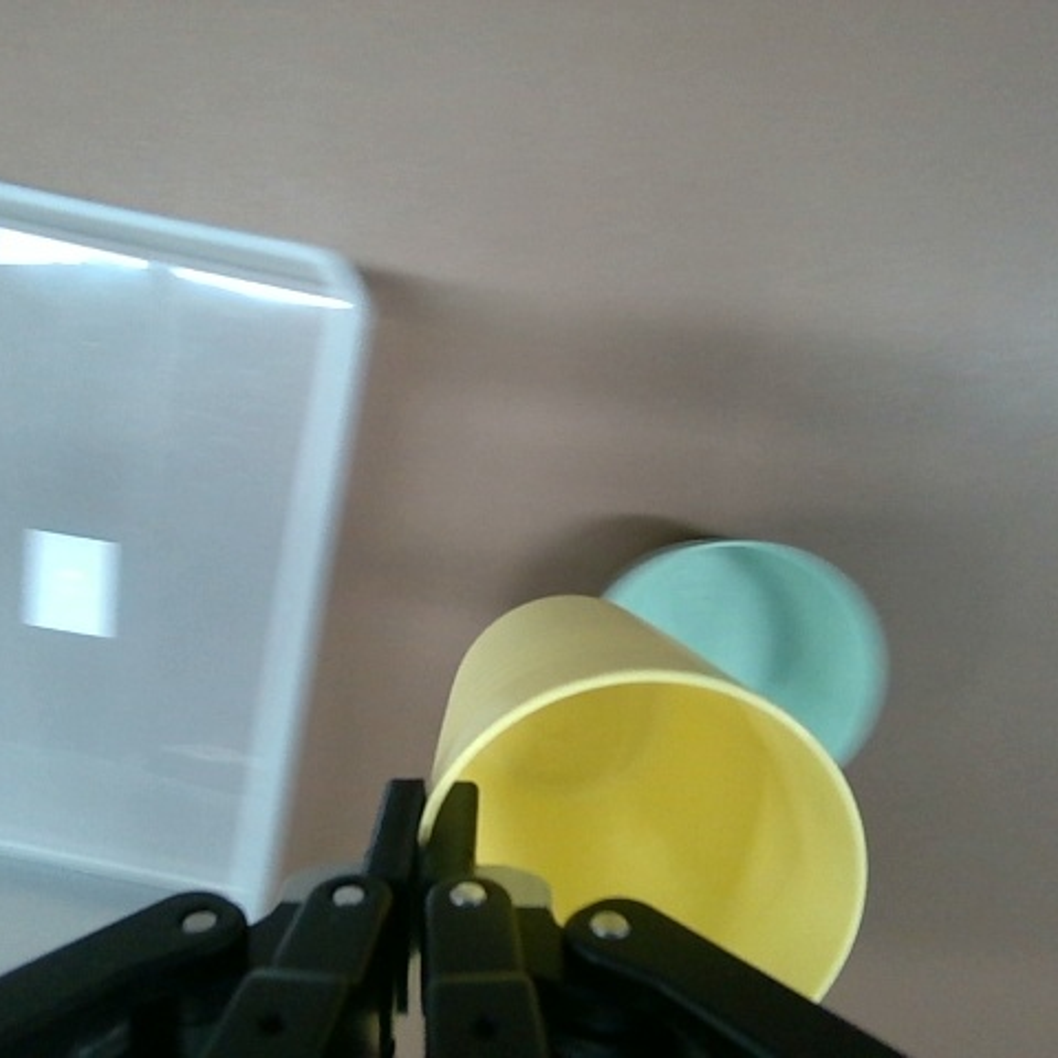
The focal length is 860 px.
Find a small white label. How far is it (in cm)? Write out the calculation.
Location: (71, 571)
Edges: (67, 632), (72, 535)
Apparent span = √((72 - 67)² + (632 - 535)²) = 97 px
Physical span ≈ 4.5 cm
Depth = focal length · physical span / apparent span = 860 · 4.5 / 97 = 39.9 cm
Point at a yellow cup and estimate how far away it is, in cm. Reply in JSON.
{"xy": [644, 781], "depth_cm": 22.8}
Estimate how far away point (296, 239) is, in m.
0.344
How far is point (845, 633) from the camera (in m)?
0.349
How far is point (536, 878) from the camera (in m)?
0.133
